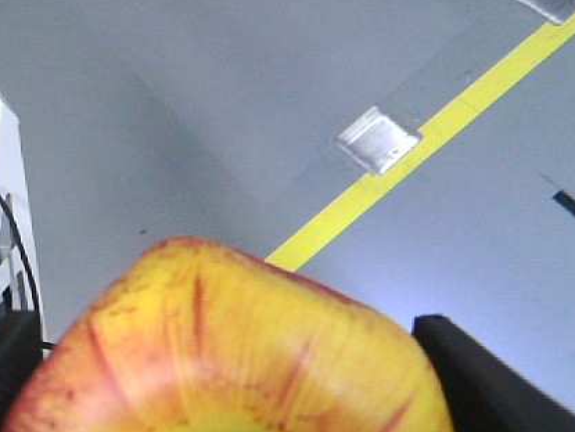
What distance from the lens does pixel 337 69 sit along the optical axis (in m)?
1.356

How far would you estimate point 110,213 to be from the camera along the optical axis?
4.287 ft

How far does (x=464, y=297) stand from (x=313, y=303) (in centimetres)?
105.3

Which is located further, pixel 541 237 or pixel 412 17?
pixel 412 17

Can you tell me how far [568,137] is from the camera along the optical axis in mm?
1200

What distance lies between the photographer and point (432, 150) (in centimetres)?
123.5

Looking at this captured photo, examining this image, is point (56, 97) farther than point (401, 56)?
Yes

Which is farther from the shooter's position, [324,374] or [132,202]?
[132,202]

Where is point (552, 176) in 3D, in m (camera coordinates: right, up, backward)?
(0.433, 0.066, -1.173)

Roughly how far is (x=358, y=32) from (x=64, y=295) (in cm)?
77.4

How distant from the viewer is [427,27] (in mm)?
1361

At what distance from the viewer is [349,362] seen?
0.094m

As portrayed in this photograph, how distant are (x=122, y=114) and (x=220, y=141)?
0.243 metres

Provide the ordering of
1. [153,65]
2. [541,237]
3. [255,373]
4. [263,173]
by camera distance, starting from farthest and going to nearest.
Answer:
1. [153,65]
2. [263,173]
3. [541,237]
4. [255,373]

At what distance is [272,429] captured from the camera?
0.090 m

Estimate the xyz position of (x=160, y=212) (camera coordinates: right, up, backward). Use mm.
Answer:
(-242, 6, -1286)

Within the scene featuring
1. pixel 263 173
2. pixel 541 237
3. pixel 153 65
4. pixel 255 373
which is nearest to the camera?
pixel 255 373

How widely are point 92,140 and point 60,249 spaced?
0.250 m

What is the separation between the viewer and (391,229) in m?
1.183

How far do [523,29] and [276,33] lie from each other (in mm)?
476

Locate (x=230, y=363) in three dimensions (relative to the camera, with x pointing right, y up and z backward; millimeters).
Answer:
(-8, -19, -90)

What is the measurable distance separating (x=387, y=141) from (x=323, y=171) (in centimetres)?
12.6

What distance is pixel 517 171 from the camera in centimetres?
119.0
